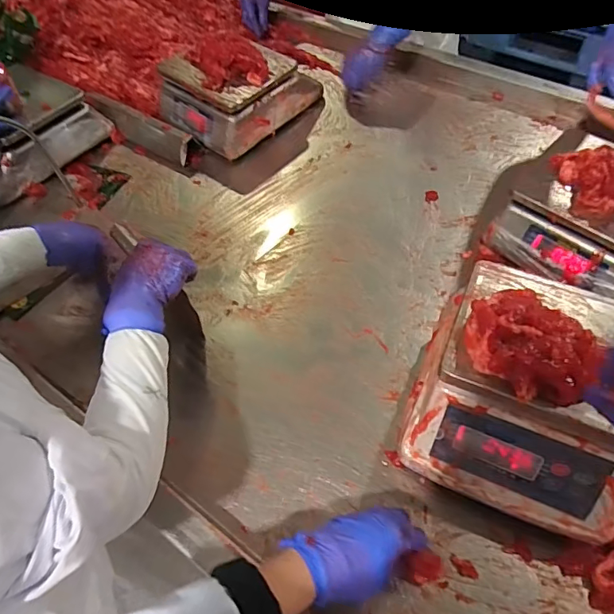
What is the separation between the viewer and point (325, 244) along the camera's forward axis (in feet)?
2.68

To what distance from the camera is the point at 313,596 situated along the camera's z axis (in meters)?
0.39

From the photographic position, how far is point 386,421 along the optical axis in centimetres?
61.7

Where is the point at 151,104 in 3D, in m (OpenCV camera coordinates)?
(-0.339, -0.442, 1.058)

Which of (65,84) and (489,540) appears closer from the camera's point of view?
(489,540)

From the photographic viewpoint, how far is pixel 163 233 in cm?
84.1

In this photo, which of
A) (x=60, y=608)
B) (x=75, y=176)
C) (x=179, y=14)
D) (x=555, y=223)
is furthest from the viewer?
(x=179, y=14)

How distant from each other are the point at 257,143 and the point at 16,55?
0.55 m

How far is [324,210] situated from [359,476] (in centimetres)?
47.3

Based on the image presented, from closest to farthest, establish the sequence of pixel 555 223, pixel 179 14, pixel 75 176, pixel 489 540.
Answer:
pixel 489 540
pixel 555 223
pixel 75 176
pixel 179 14

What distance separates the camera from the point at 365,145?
0.95 meters

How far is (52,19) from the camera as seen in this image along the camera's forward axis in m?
1.18

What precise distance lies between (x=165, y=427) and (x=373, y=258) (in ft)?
1.45

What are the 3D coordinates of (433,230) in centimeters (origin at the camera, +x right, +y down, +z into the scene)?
(21.3, -12.9, 81.4)

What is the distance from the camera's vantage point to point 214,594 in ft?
1.20

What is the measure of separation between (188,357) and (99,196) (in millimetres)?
399

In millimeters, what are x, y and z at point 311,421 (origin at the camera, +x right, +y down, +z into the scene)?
(6, 147, 624)

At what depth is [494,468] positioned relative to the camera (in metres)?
0.52

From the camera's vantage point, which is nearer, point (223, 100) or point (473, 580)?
point (473, 580)

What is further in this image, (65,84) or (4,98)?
(65,84)

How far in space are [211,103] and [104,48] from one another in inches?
16.59

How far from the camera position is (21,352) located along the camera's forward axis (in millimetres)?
675

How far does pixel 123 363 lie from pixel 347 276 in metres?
0.39
